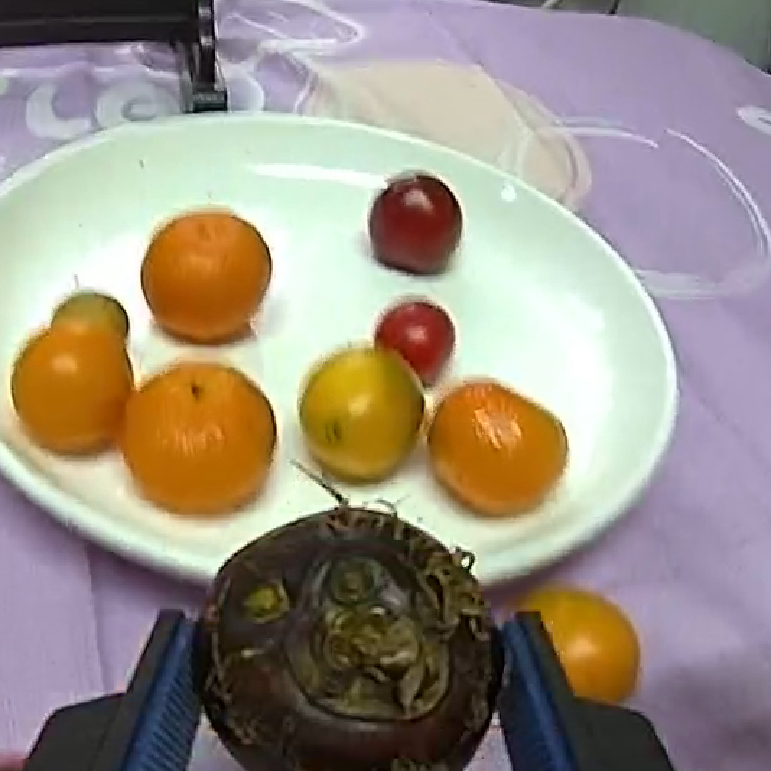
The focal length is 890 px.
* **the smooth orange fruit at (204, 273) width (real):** 4 cm
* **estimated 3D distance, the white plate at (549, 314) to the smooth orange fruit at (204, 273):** 14 cm
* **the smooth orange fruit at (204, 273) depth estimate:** 29 cm
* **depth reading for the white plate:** 35 cm
